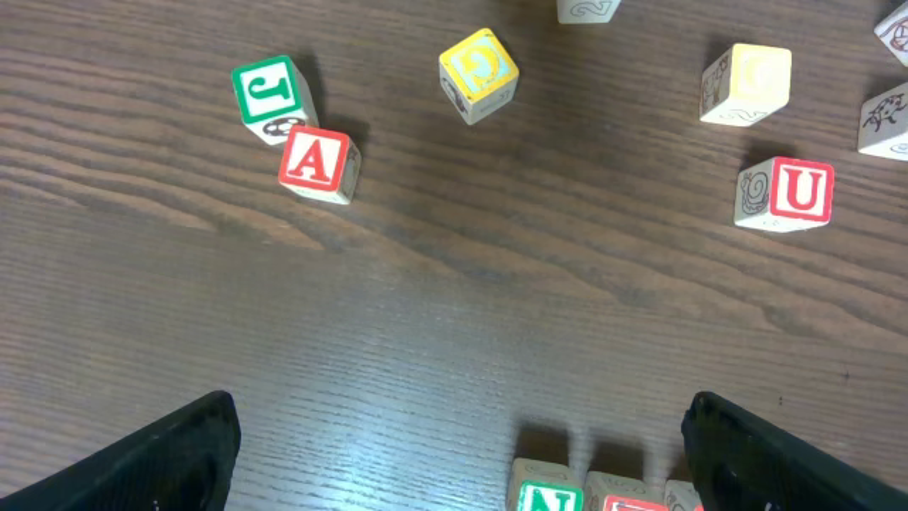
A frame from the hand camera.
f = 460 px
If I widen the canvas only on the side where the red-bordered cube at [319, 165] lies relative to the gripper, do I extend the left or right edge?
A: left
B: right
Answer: A
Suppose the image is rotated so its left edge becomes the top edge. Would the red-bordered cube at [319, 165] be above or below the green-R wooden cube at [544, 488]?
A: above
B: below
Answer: A
